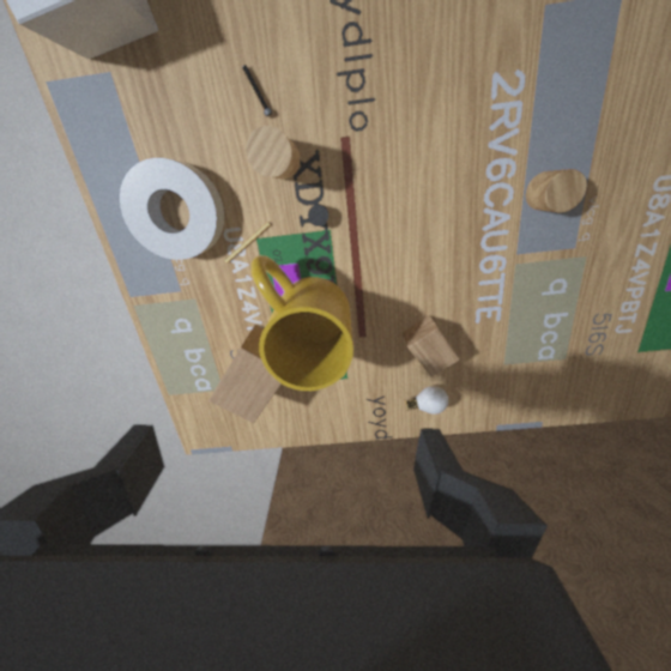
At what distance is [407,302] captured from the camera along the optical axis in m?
0.29

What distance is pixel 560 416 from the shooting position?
13.38 inches

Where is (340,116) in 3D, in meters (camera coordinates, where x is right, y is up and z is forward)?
(0.004, 0.158, 0.233)

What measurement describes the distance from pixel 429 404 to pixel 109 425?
1.50 meters

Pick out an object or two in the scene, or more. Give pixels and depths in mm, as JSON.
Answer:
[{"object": "cap", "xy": [318, 215], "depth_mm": 249}, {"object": "cylinder", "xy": [272, 152], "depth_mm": 201}, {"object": "mug", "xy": [303, 336], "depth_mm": 301}, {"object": "bulb", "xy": [429, 400], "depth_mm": 306}, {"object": "block", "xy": [246, 381], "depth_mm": 268}]

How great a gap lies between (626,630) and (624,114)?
631mm

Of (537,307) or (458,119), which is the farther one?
(537,307)

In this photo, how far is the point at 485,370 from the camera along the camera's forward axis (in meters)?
0.32

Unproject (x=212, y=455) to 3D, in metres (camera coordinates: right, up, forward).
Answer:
(-0.535, -0.524, 1.406)

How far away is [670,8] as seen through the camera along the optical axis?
8.13 inches

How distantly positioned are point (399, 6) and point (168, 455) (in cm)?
160.7

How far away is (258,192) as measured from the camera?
10.01 inches

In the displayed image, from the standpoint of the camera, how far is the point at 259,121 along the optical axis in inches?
9.24

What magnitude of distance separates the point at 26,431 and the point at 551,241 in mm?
1907

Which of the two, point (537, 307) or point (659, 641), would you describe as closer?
point (537, 307)

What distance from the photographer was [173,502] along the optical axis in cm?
153.2

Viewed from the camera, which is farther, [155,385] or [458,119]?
[155,385]

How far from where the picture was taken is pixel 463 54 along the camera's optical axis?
0.713 ft
